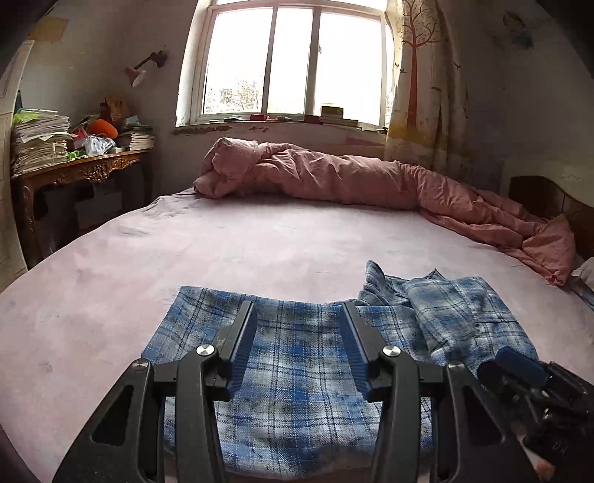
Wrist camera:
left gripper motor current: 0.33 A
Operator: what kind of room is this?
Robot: it looks like a bedroom, with a big bed in front of a window.
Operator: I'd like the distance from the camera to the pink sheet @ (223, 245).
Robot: 45 cm
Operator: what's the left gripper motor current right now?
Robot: the left gripper motor current is 0.33 A.
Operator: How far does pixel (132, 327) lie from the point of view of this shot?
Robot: 21 cm
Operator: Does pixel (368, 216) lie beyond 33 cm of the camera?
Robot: yes
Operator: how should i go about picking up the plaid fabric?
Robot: pinch it gently by an edge or corner and lift slowly so it doesn't bunch up.
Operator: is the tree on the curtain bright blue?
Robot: no, it's reddish-orange
